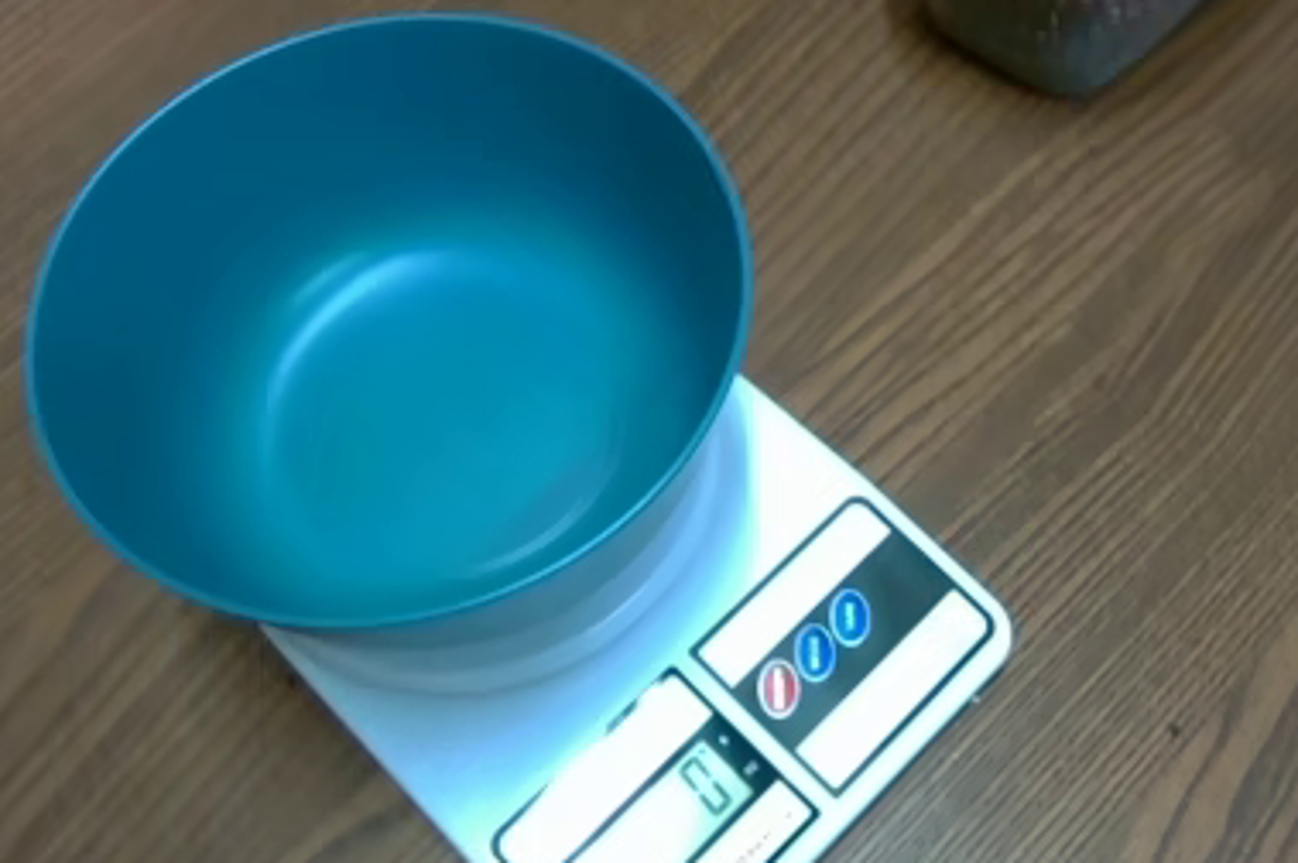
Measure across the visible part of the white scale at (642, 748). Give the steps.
Physical size ≈ 15.1 cm
Opposite edges: (451, 841), (836, 456)
Size in pixels = √((836 - 451)² + (841 - 456)²) = 544 px
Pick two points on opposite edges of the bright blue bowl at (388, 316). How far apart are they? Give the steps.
Physical size ≈ 16.4 cm
Opposite edges: (63, 483), (712, 159)
Size in pixels = √((712 - 63)² + (483 - 159)²) = 725 px
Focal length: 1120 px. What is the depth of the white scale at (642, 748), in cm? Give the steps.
Distance = focal length · physical size / size in pixels = 1120 · 15.1 / 544 = 31.1 cm
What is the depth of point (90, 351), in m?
0.266
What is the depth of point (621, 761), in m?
0.294
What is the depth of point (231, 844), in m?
0.309
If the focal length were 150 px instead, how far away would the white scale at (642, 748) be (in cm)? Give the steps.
Distance = focal length · physical size / size in pixels = 150 · 15.1 / 544 = 4.2 cm
